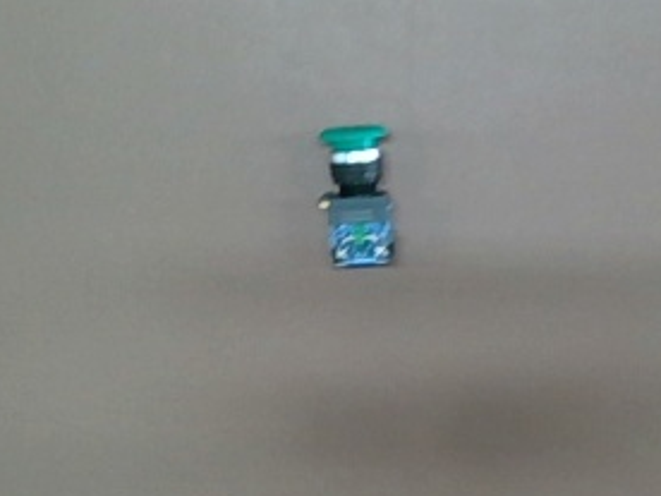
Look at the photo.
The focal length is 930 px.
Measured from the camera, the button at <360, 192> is 52.9 centimeters away.
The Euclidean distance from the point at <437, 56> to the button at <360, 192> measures 9.0 centimeters.
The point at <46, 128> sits 56.6 centimeters from the camera.
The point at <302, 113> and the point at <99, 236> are 14.2 centimeters apart.
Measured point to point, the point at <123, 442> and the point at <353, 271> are 17.9 centimeters apart.
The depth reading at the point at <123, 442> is 58.8 centimeters.
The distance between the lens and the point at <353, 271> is 55.6 centimeters.
